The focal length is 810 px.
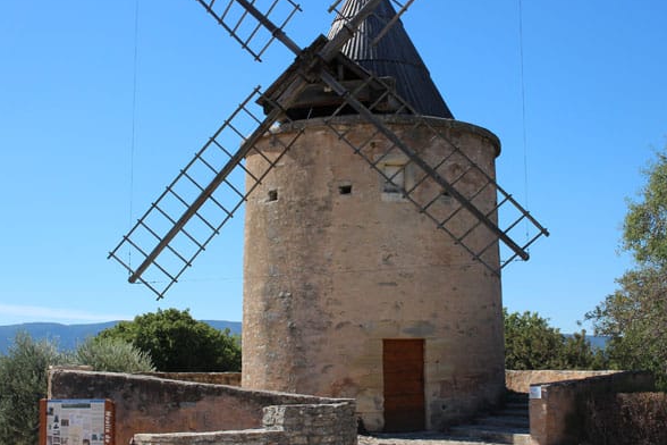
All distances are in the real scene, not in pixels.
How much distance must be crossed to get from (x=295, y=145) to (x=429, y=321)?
3.55 meters

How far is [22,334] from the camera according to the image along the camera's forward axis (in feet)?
61.7

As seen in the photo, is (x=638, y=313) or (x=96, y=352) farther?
(x=96, y=352)

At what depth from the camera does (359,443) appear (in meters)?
11.3

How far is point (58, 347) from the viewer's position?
63.2ft

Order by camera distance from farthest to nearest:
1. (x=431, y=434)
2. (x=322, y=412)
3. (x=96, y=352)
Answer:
1. (x=96, y=352)
2. (x=431, y=434)
3. (x=322, y=412)

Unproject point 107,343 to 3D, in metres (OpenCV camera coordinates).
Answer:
(-5.27, 2.82, 19.04)

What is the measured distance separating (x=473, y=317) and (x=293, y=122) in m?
4.30

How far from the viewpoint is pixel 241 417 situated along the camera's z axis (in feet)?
32.2

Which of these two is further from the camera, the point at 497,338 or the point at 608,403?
the point at 497,338

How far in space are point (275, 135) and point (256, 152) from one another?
0.55 metres

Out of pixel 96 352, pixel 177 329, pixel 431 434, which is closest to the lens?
pixel 431 434

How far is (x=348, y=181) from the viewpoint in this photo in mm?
12834

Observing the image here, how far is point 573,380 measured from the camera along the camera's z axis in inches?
419

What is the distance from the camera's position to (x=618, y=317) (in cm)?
1277

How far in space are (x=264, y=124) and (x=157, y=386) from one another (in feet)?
16.1

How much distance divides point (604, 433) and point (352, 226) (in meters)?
4.79

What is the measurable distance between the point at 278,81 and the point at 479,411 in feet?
20.3

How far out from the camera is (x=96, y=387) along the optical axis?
1038cm

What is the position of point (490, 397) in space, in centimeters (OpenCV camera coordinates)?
(255, 284, 1305)

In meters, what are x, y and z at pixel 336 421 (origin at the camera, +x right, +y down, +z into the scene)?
(0.03, 2.31, 9.40)

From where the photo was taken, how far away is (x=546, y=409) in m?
10.2
